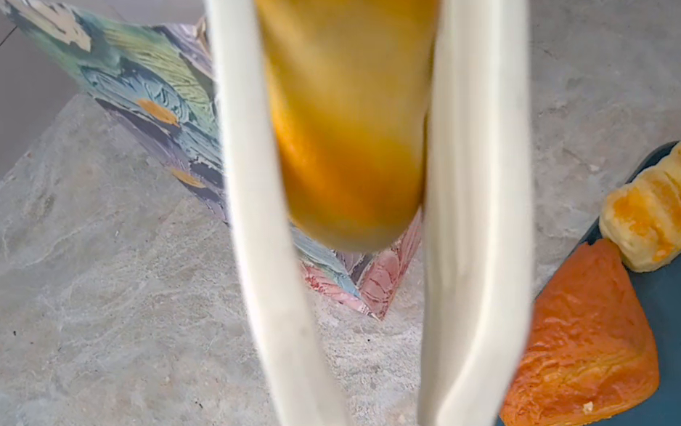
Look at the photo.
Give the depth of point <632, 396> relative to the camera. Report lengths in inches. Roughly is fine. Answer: The z-distance from the camera to point <632, 396> is 11 in.
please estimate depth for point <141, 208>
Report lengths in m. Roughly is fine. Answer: The camera is separated from point <141, 208> by 0.51 m.
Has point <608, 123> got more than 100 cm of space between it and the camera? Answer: no
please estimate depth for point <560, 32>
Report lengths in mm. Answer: The distance between the lens and point <560, 32> is 472 mm.
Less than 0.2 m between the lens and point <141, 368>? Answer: no
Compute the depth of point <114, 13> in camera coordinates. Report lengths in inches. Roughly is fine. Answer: Seen from the camera, point <114, 13> lies at a depth of 8 in.
